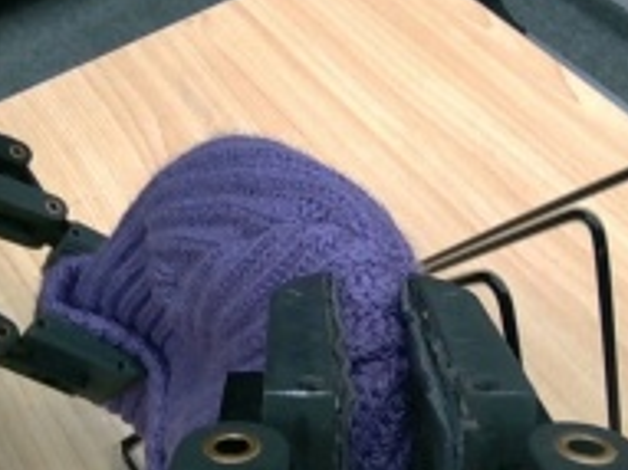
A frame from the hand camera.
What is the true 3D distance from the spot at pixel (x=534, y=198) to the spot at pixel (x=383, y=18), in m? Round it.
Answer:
0.18 m
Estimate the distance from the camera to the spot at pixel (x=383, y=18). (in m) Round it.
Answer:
0.50 m
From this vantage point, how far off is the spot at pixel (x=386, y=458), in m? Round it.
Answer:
0.09 m
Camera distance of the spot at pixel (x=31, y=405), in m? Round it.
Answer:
0.33 m
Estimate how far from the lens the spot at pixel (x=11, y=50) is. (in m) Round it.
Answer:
1.44 m
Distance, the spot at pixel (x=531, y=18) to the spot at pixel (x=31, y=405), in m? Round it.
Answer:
1.34 m
